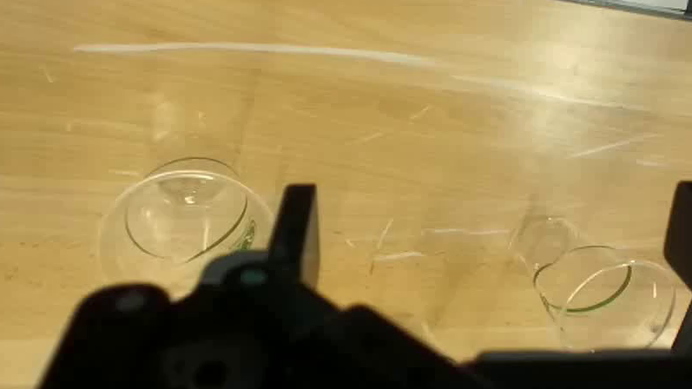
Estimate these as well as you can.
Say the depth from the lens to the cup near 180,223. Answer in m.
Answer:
Estimated at 0.464 m.
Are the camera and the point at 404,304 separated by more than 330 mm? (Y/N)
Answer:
Y
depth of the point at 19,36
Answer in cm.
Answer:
Close to 39.2 cm.
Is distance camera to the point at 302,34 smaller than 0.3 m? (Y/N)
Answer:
N
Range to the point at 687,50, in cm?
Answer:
Approximately 48.0 cm.
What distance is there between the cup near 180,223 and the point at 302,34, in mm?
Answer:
I'd say 161 mm.
